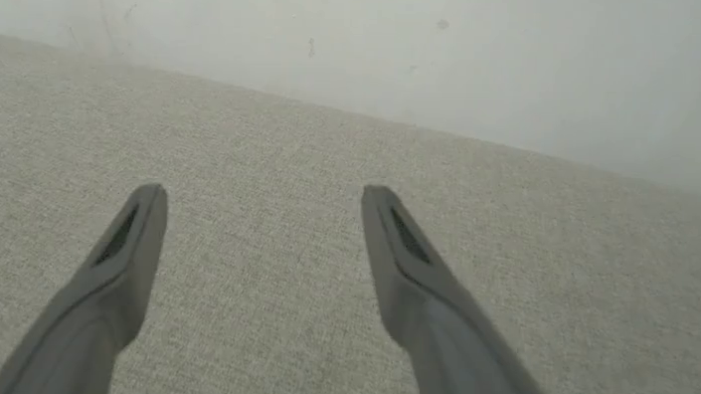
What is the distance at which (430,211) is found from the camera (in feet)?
0.864

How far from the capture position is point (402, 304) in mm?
89

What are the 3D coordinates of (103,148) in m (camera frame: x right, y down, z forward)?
(-0.137, -0.025, 0.254)

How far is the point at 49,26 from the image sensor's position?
0.555 meters

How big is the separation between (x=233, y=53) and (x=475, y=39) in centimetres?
25.1

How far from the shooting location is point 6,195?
208 millimetres

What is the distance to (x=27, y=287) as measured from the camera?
0.566 ft

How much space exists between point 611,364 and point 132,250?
0.185 meters

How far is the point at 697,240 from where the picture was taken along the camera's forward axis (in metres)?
0.294

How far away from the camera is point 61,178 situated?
0.226 metres

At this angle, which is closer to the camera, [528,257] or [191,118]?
[528,257]

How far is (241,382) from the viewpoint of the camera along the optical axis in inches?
6.44

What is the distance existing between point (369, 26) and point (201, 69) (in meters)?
0.205

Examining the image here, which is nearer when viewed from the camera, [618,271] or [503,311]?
[503,311]

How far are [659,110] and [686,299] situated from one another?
271mm

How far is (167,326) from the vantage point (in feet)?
0.568

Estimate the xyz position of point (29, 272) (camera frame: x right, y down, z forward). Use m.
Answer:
(-0.125, 0.031, 0.178)

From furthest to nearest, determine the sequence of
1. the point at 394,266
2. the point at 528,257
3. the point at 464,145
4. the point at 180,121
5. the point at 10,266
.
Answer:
the point at 464,145
the point at 180,121
the point at 528,257
the point at 10,266
the point at 394,266

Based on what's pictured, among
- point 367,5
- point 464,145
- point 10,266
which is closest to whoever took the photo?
point 10,266

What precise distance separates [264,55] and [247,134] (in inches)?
9.61

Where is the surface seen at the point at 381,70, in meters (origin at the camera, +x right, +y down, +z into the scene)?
(0.030, -0.127, 0.495)

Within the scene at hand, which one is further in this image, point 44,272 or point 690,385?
point 690,385

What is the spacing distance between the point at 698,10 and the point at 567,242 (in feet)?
0.900
